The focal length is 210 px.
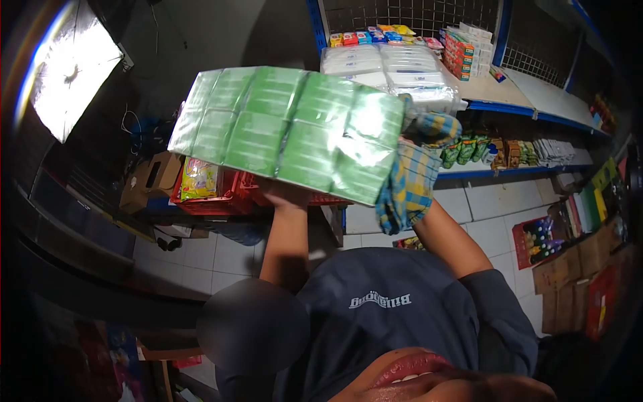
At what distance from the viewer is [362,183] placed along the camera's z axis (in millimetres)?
254

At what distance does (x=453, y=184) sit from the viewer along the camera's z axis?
120.4 cm

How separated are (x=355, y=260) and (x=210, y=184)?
57.3cm

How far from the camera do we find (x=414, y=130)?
10.48 inches

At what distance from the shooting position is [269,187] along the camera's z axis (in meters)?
0.321

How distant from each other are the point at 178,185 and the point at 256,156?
696 mm

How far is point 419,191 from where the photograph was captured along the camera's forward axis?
10.66 inches

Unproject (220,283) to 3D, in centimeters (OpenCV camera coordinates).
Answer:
(-81.9, 69.8, 131.1)

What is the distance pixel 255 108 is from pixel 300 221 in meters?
0.200

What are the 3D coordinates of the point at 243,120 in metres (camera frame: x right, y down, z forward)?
(-0.111, -0.095, 0.245)

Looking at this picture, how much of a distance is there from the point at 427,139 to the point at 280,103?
20.7cm

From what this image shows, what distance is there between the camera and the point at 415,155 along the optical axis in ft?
0.884

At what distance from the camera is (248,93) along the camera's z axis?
0.248 m

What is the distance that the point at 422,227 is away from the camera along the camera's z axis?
0.305m

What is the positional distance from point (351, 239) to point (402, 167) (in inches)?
44.29

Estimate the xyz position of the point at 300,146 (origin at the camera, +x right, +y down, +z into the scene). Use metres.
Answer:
(-0.033, -0.056, 0.248)

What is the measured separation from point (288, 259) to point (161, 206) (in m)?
1.097

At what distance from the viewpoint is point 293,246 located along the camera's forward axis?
0.349 meters
